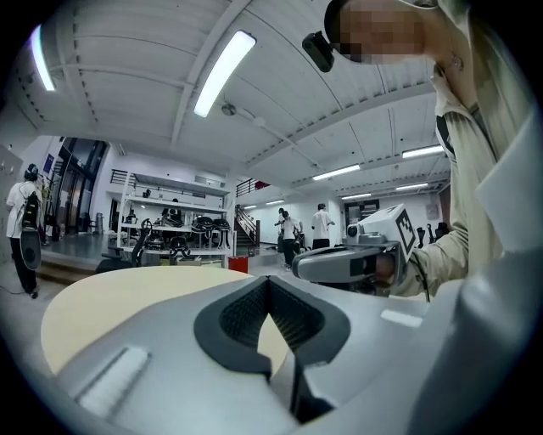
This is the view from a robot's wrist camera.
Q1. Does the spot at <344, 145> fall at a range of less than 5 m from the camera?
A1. yes

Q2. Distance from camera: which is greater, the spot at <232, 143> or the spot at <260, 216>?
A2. The spot at <260, 216>, it's more distant.

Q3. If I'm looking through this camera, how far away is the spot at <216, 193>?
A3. 2.74 m, roughly.

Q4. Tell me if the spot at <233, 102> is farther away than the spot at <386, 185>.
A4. no

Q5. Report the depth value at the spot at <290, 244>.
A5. It's roughly 3.50 m from the lens.

